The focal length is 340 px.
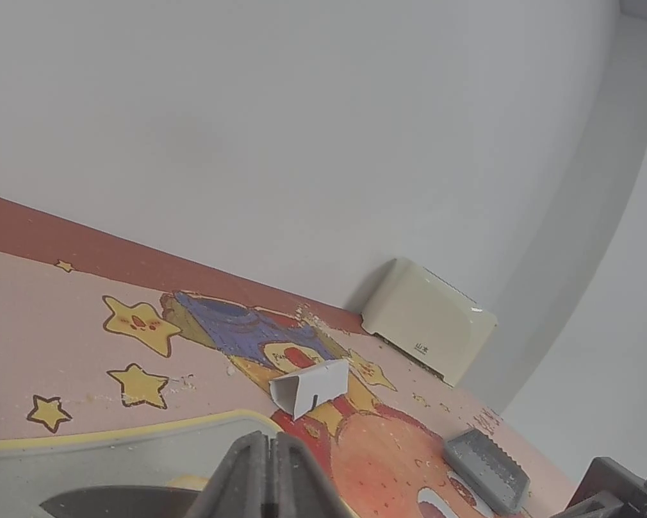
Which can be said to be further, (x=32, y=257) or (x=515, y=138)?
(x=515, y=138)

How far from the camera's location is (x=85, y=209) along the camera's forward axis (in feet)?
0.99

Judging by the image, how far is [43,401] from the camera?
0.367 ft

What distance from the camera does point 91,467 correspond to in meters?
0.10

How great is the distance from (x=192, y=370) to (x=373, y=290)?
22.49 inches

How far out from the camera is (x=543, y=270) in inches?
52.59

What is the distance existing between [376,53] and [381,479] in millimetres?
530

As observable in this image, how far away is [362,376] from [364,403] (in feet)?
0.24

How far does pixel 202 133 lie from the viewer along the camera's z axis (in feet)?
1.17

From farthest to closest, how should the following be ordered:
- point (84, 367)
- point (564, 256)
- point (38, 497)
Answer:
point (564, 256), point (84, 367), point (38, 497)

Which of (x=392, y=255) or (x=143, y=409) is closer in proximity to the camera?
(x=143, y=409)

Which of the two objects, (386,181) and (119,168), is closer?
(119,168)

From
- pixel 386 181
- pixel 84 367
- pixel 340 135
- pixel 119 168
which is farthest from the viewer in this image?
pixel 386 181

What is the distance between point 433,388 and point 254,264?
372 mm

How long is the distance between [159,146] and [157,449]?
12.18 inches

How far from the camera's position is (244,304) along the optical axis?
1.298 ft

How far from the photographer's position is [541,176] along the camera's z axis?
1198mm

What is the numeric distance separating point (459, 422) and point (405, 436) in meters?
0.19

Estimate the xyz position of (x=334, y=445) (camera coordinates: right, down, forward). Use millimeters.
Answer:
(12, 140, 233)

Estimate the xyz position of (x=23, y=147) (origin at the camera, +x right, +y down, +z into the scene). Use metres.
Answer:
(-0.281, -0.113, 0.233)

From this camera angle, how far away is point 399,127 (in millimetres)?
567

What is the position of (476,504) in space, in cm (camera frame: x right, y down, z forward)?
(15.3, 22.5, 26.2)

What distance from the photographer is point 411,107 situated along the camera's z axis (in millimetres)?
566
